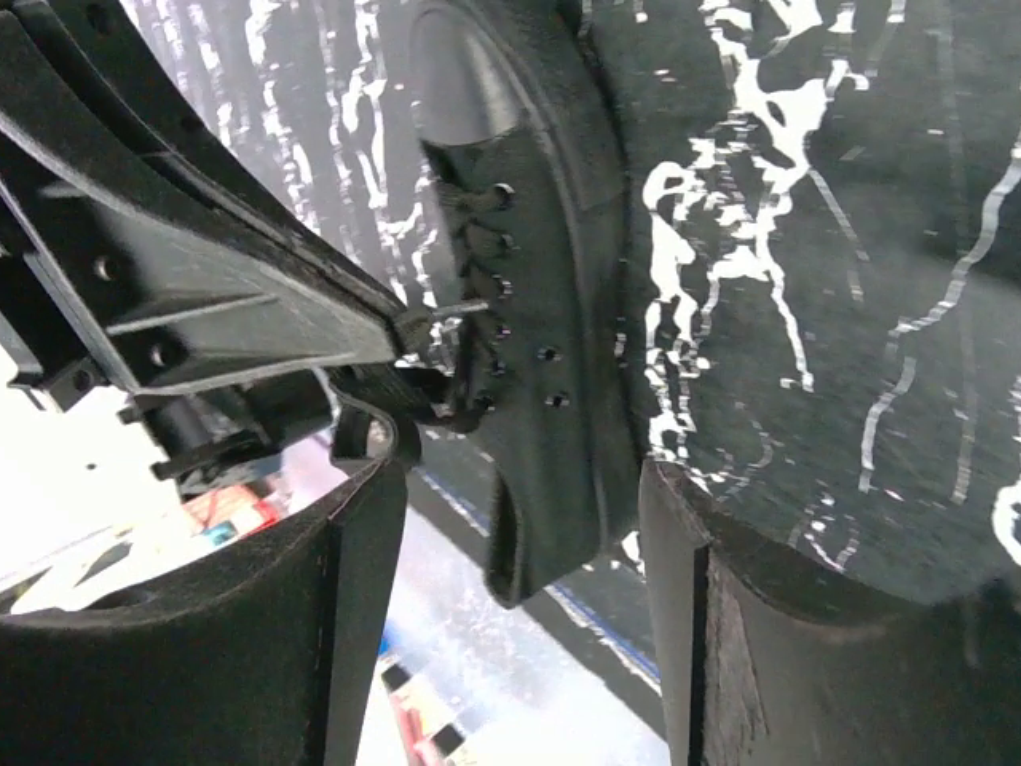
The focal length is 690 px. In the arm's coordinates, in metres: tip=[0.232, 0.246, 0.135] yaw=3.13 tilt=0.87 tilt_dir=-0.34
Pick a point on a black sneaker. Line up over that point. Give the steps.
Black sneaker: pixel (517, 134)
Where the gripper would land: (813, 296)
Gap right in the picture: about -0.094 m
Gap up in the picture: about 0.037 m
Picture right, in the arm's axes = (cos(yaw), sin(yaw)) = (cos(3.13), sin(3.13)) = (-1.000, 0.012)
Picture up, in the arm's axes = (-sin(yaw), cos(yaw)) = (-0.012, -1.000)
Move = gap right * picture right + gap up * picture up = -0.094 * (-1.000, 0.012) + 0.037 * (-0.012, -1.000) = (0.094, -0.038) m
Goal = tip + move = (0.232, 0.246) + (0.094, -0.038) = (0.326, 0.208) m
Length of the move = sqrt(0.094^2 + (-0.038)^2) = 0.101 m
Already lined up (within 0.02 m)? 0.101 >= 0.02, so no
